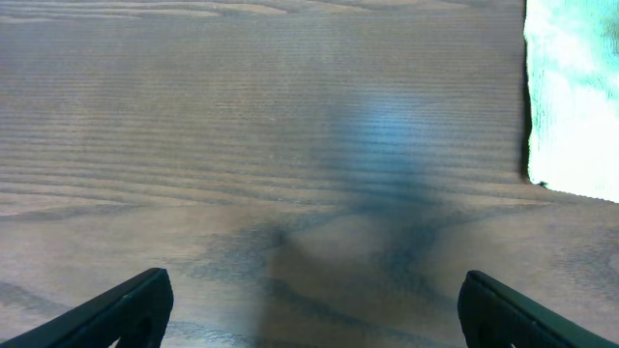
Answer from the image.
The end effector points straight at the green cloth seen at x=571, y=25 after shifting 0.211 meters to the right and 0.070 meters up.
From where the picture was taken, the green cloth seen at x=571, y=25 is about 0.253 meters away.
